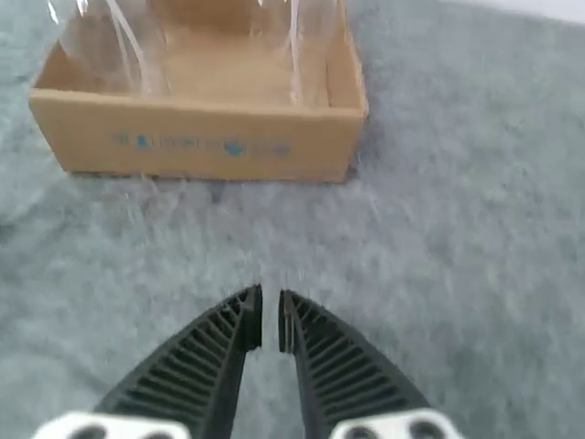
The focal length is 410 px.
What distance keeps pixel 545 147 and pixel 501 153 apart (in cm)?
4.2

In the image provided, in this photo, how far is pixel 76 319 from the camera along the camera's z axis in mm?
200

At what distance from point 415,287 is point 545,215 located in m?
0.119

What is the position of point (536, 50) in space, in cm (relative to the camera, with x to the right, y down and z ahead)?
(23.1, -16.0, 38.7)

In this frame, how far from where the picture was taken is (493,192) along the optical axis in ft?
0.905

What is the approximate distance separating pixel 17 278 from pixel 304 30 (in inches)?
9.70

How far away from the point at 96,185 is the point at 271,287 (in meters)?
0.121

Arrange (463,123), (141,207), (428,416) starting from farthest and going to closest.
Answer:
(463,123) → (141,207) → (428,416)

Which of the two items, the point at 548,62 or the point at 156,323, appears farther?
the point at 548,62

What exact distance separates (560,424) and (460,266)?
8.6 centimetres

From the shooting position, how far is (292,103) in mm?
306

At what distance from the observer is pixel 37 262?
0.702 feet

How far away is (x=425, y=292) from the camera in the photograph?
0.713ft

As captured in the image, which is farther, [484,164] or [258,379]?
[484,164]

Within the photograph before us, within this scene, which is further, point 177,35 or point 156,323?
point 177,35

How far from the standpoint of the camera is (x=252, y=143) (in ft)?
0.701

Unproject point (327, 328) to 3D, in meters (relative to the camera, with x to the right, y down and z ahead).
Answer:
(0.009, 0.029, 0.110)

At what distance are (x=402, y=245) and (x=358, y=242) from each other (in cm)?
2.5

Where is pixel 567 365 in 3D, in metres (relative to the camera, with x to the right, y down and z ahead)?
(0.136, 0.072, 0.201)

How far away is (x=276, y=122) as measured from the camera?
20.1 centimetres

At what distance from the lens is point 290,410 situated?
18.1 centimetres

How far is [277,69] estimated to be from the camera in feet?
1.074

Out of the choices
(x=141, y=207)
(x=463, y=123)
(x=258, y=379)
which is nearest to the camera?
(x=258, y=379)
